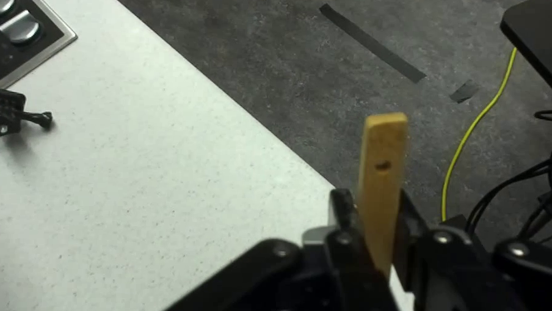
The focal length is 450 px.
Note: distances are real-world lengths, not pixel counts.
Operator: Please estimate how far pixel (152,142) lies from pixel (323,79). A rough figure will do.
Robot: 1.1 m
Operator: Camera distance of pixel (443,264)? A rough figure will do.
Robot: Close to 0.1 m.
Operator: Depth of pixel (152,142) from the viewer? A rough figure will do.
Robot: Pixel (152,142) sits about 0.5 m away.
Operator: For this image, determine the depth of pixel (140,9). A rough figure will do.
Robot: 1.8 m from the camera.
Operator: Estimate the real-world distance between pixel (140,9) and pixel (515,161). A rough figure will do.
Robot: Just about 1.5 m.
